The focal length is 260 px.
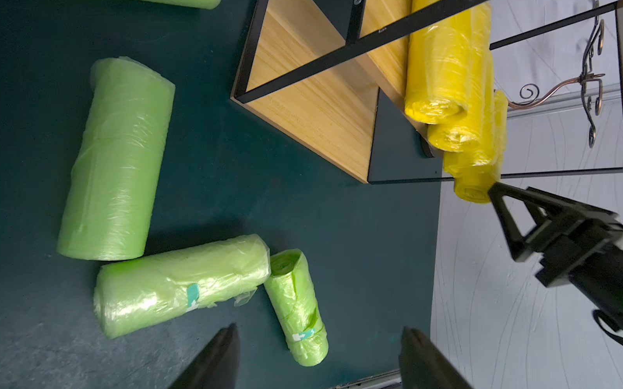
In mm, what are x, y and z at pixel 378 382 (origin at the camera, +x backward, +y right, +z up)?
(-499, 130, -340)

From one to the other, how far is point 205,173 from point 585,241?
13.78 inches

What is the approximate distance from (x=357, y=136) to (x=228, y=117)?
23.9 centimetres

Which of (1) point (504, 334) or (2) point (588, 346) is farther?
(1) point (504, 334)

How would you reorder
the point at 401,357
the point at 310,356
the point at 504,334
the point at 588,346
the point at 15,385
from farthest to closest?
the point at 504,334
the point at 588,346
the point at 310,356
the point at 15,385
the point at 401,357

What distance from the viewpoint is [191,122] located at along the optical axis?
0.271 m

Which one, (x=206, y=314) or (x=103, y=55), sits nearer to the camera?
(x=103, y=55)

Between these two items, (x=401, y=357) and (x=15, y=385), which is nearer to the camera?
(x=401, y=357)

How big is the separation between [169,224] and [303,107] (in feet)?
0.722

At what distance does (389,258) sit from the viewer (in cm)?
55.4

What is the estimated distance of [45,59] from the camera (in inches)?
7.84

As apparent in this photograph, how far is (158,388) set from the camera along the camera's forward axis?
246 millimetres

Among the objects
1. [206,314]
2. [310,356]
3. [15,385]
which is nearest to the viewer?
[15,385]

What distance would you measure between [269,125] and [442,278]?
685 mm

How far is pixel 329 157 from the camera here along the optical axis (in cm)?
41.0

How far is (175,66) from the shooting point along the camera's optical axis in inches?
10.31

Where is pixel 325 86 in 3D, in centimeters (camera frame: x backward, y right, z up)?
(-40.3, 2.2, 15.5)

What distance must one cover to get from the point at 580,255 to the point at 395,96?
0.192 m

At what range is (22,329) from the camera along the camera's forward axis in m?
0.188

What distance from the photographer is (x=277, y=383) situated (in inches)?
13.43

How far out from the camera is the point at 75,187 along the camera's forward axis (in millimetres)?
189

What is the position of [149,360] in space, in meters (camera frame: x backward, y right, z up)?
(-0.241, -0.145, -0.140)

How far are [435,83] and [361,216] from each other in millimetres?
305
